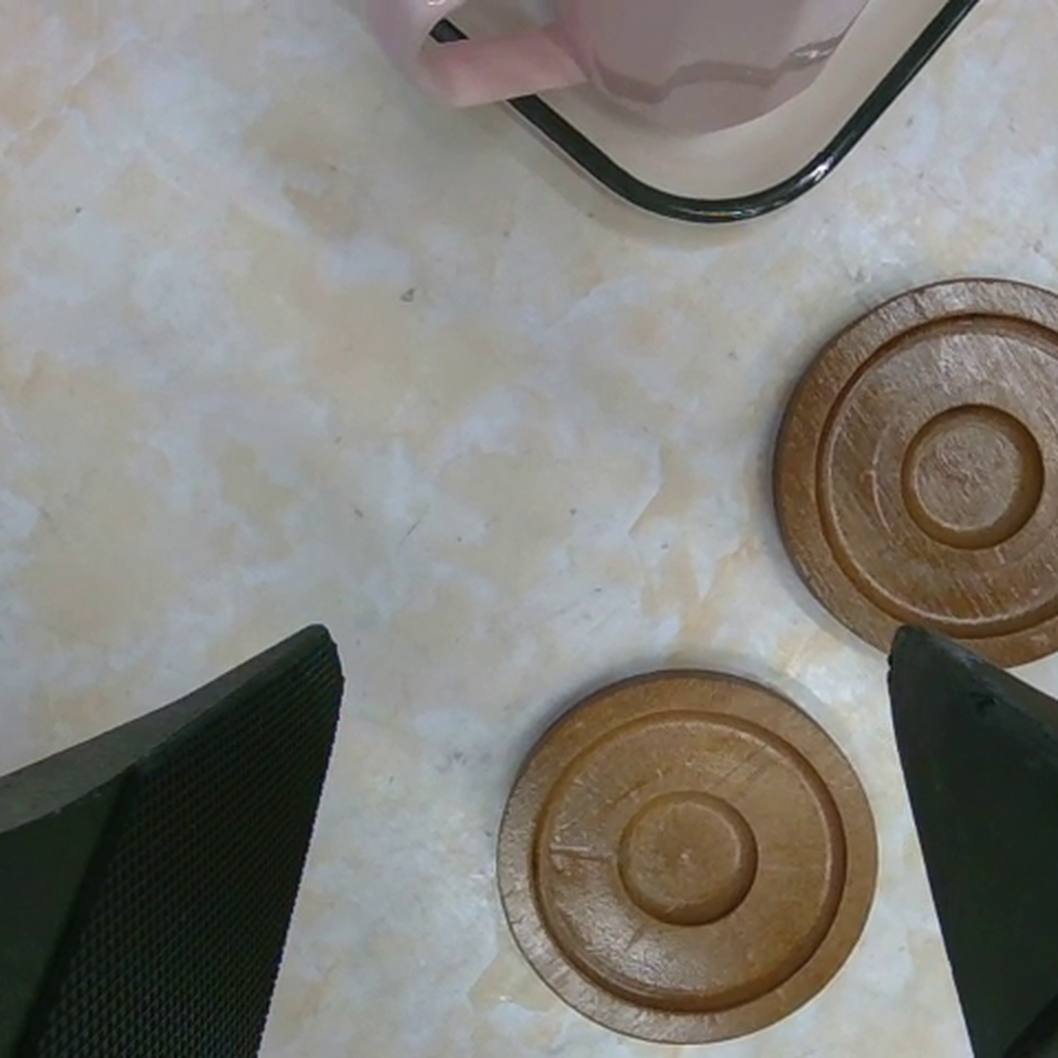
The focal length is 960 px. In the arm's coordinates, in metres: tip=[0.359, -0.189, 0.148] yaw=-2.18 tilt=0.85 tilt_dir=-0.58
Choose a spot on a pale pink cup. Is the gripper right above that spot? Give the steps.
Pale pink cup: at (697, 60)
Spot straight below the gripper: (627, 585)
Error right in the image ≈ 0.016 m
Error up in the image ≈ 0.117 m
Image right, in the arm's axes = (cos(yaw), sin(yaw)) = (cos(-2.18), sin(-2.18)) = (-0.572, -0.820)
Image up, in the arm's axes = (-sin(yaw), cos(yaw)) = (0.820, -0.572)
Move = error right * image right + error up * image up = 0.016 * (-0.572, -0.820) + 0.117 * (0.820, -0.572) = (0.087, -0.080) m
Goal = tip + move = (0.359, -0.189) + (0.087, -0.080) = (0.446, -0.269) m
Length of the move = sqrt(0.087^2 + (-0.080)^2) = 0.118 m
Lined up (within 0.02 m)? 0.118 >= 0.02, so no
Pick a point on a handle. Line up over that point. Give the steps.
Handle: at (477, 71)
Spot straight below the gripper: (627, 585)
Error right in the image ≈ -0.032 m
Error up in the image ≈ 0.119 m
Image right, in the arm's axes = (cos(yaw), sin(yaw)) = (cos(-2.18), sin(-2.18)) = (-0.572, -0.820)
Image up, in the arm's axes = (-sin(yaw), cos(yaw)) = (0.820, -0.572)
Move = error right * image right + error up * image up = -0.032 * (-0.572, -0.820) + 0.119 * (0.820, -0.572) = (0.116, -0.042) m
Goal = tip + move = (0.359, -0.189) + (0.116, -0.042) = (0.475, -0.231) m
Length of the move = sqrt(0.116^2 + (-0.042)^2) = 0.123 m
Lined up to begin with (within 0.02 m)? 0.123 >= 0.02, so no
